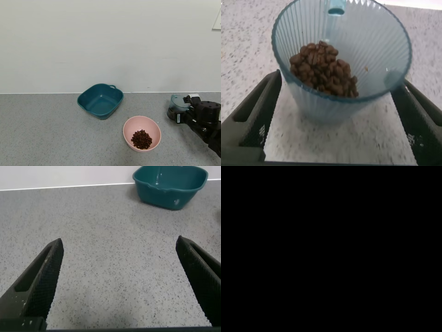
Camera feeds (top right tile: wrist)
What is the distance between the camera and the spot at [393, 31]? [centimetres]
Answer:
10.8 cm
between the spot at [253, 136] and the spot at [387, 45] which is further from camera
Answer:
The spot at [387, 45]
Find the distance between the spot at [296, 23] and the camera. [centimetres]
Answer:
11.6 cm
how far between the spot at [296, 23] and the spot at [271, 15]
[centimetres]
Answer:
14.9 cm
